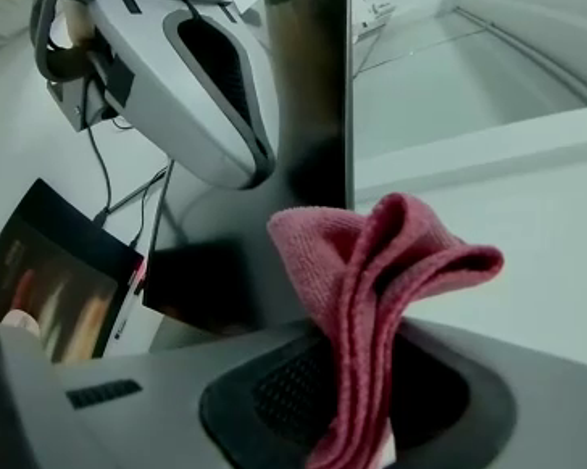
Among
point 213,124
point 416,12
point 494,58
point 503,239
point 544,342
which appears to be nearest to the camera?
point 213,124

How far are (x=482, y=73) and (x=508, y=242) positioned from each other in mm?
1065

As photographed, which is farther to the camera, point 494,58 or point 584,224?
point 494,58

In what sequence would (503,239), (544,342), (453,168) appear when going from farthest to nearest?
(453,168), (503,239), (544,342)

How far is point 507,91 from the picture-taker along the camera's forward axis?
0.56 m

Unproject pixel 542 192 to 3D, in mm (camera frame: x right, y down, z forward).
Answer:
(312, -43, 202)

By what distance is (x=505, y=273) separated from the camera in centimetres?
20.1

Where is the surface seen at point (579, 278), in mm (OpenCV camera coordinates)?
(272, 59, 136)

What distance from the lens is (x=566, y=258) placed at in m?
0.15

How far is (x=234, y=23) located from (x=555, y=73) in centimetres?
111.5

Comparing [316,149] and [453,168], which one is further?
[453,168]

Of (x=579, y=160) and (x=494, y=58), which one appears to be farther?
(x=494, y=58)

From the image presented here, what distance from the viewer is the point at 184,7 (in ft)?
0.29

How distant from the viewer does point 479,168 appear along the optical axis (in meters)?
0.27

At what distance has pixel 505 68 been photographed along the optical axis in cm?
63.9

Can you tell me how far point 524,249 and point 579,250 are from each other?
0.205ft

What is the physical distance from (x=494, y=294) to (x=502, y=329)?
0.04 metres

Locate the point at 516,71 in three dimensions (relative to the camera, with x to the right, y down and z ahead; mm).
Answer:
(896, -667, 583)

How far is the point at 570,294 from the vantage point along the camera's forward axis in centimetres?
13.9

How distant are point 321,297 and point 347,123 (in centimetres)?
10.9

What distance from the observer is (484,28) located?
3.357 feet

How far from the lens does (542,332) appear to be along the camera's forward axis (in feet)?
0.48

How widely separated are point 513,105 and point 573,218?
66.1 cm
